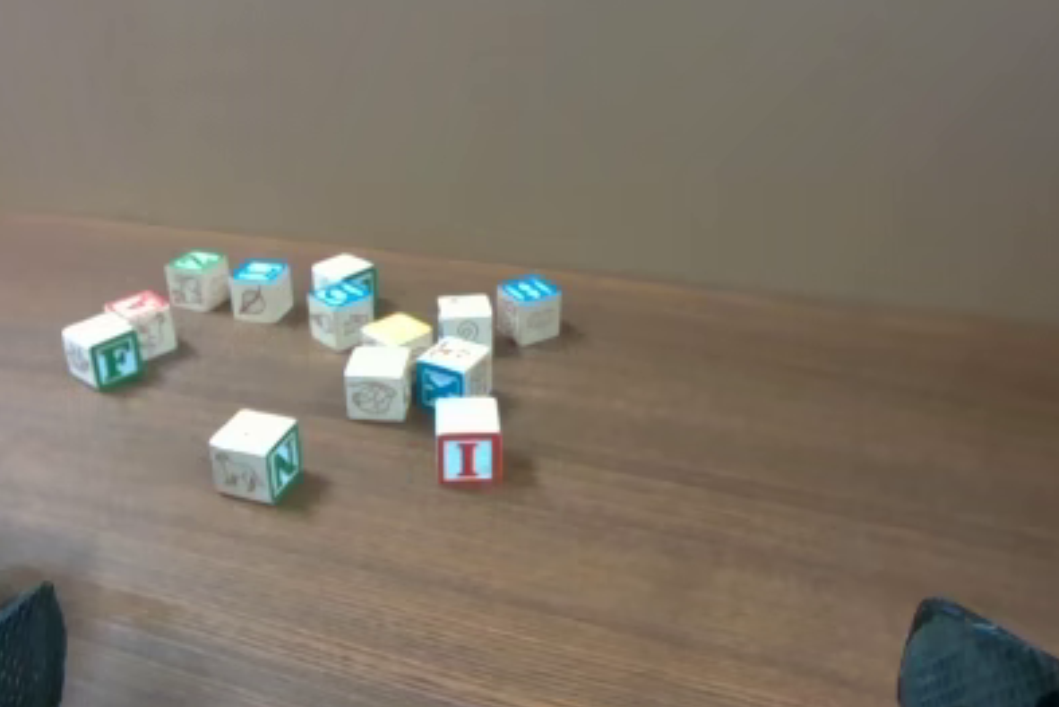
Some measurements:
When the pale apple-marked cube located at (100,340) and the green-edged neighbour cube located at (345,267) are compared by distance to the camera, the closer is the pale apple-marked cube.
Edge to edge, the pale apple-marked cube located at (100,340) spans 4 cm.
